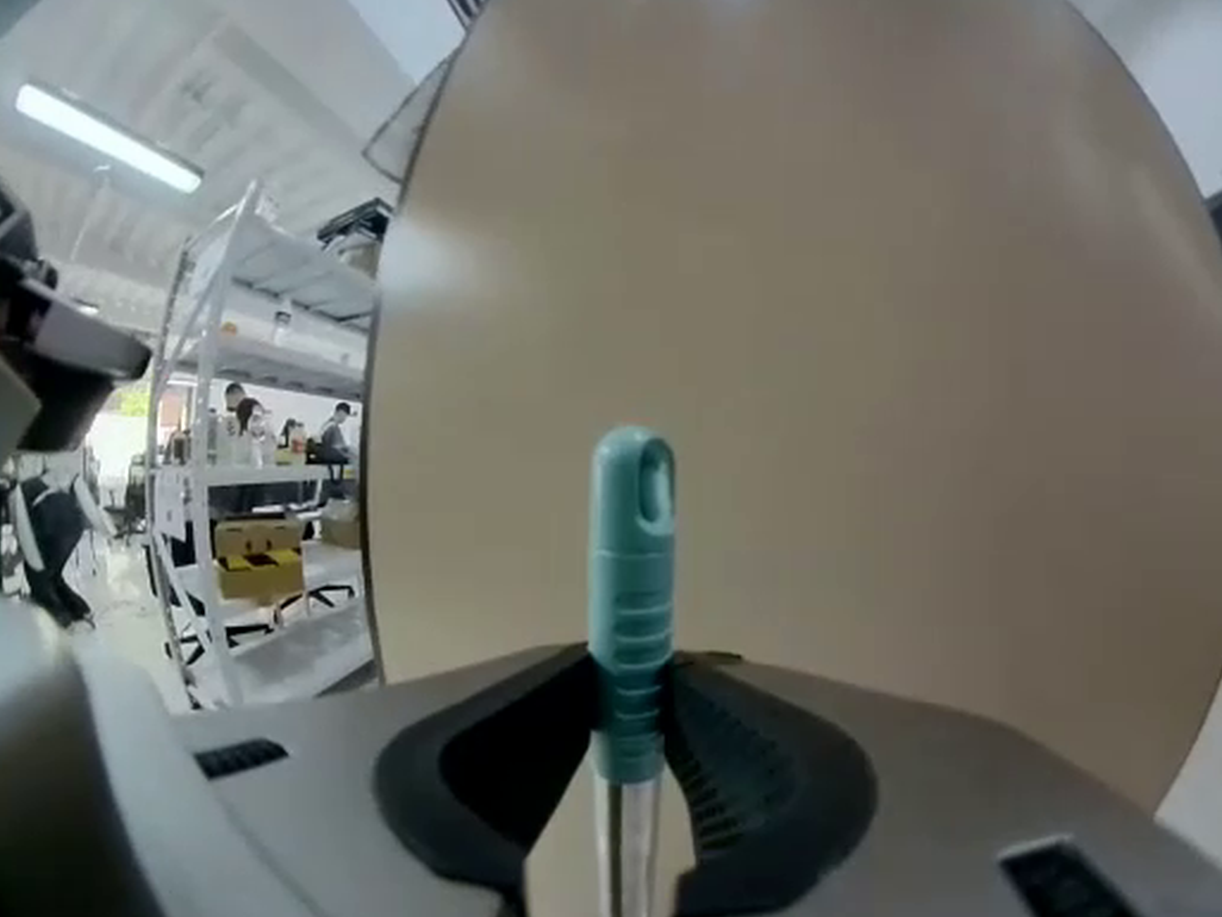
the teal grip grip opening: 2.3cm
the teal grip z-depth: 9.2cm
